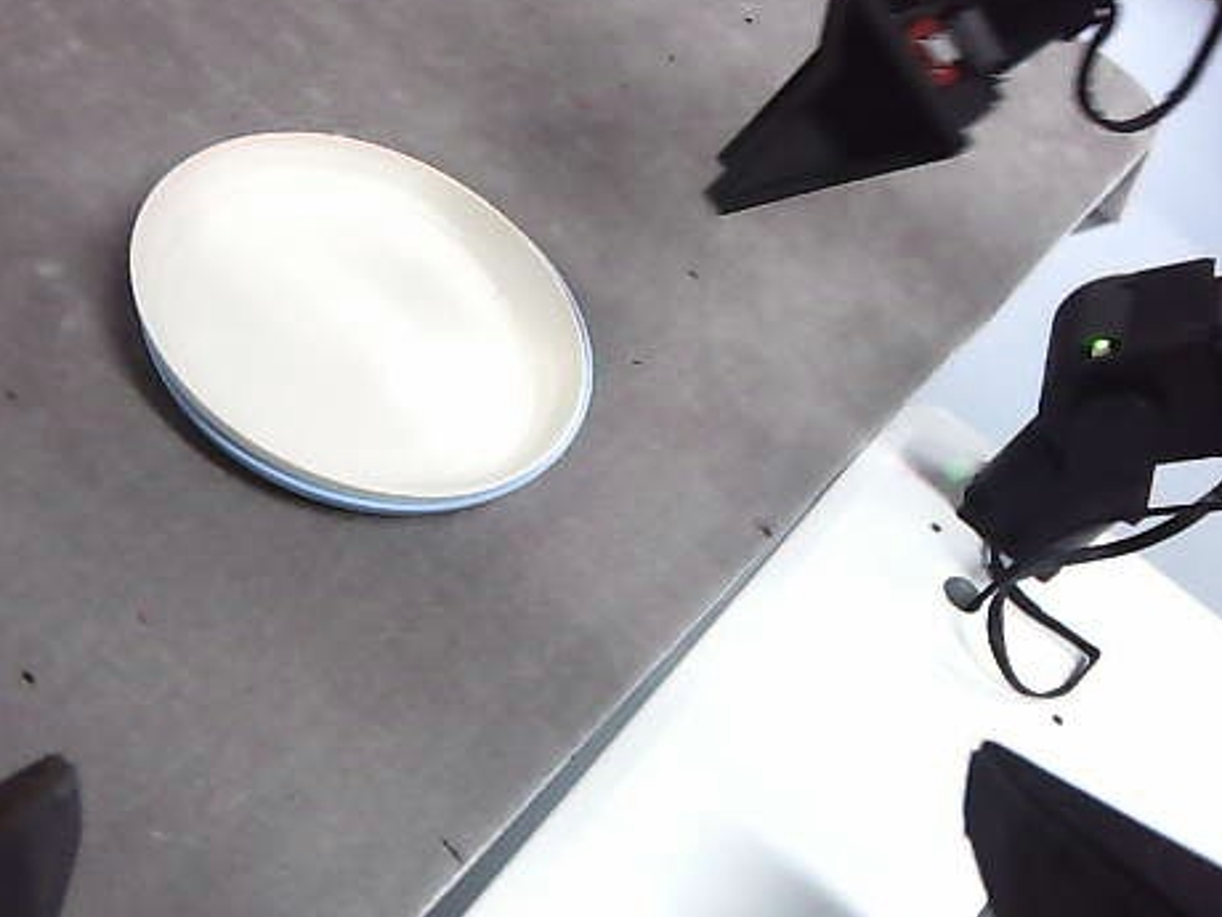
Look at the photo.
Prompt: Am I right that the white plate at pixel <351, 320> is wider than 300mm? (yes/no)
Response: No

